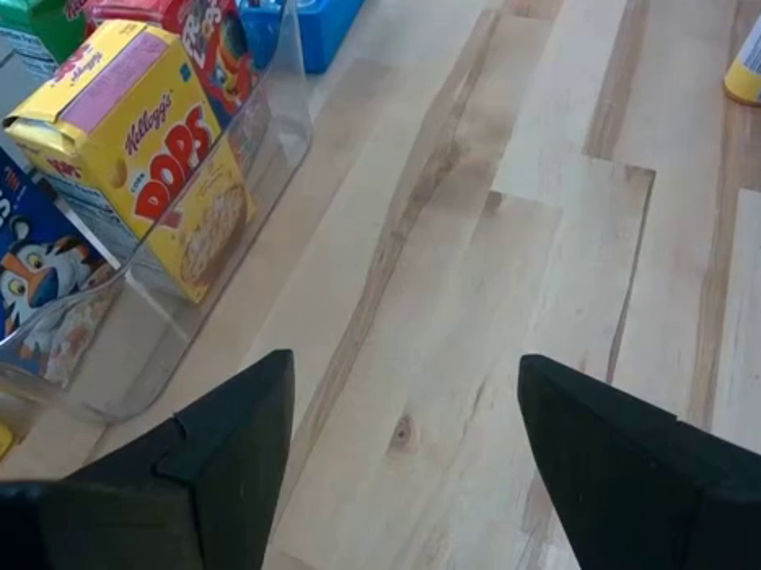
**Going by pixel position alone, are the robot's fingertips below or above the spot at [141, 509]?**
above

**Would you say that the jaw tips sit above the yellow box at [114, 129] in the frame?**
no

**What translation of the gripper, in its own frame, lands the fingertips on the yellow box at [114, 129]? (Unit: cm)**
10.8cm left / 4.1cm up / 11.9cm forward

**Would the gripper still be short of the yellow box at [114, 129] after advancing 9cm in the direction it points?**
yes

